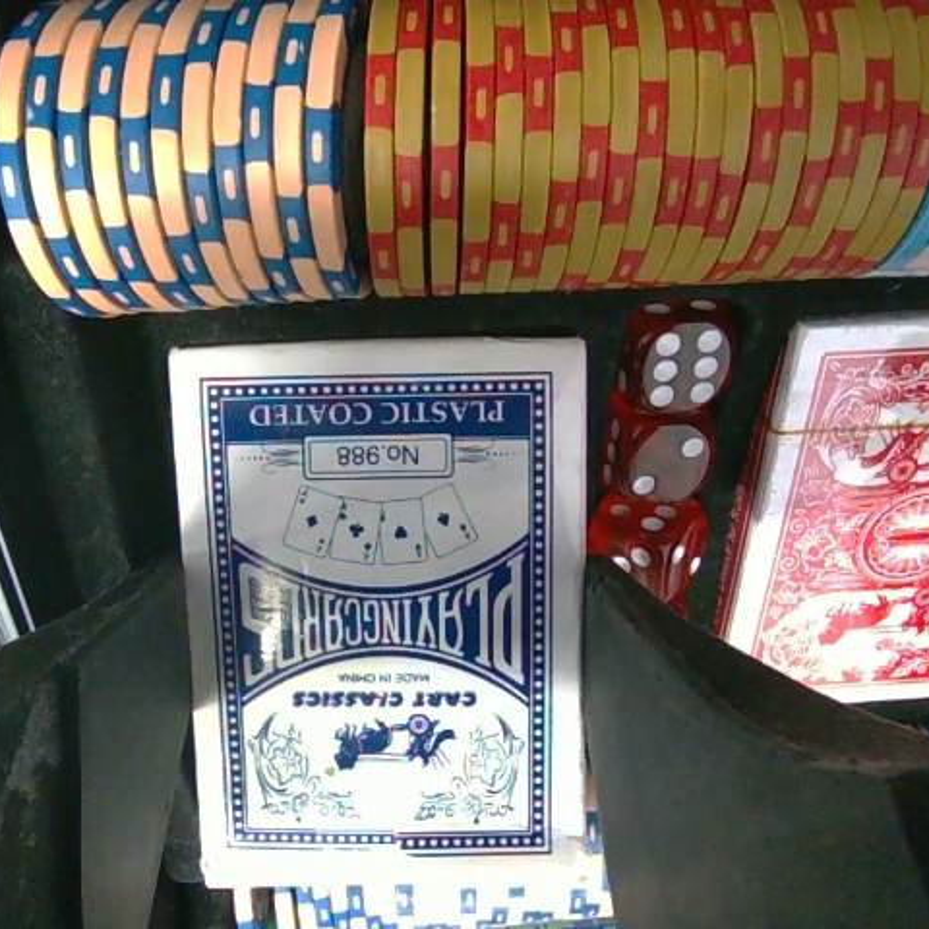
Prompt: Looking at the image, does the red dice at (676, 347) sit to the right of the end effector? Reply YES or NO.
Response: YES.

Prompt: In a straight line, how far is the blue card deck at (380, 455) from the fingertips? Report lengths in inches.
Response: Roughly 1.1 inches.

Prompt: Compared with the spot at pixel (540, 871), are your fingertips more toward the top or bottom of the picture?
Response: Top.

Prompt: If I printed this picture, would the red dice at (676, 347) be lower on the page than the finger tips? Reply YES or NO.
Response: NO.

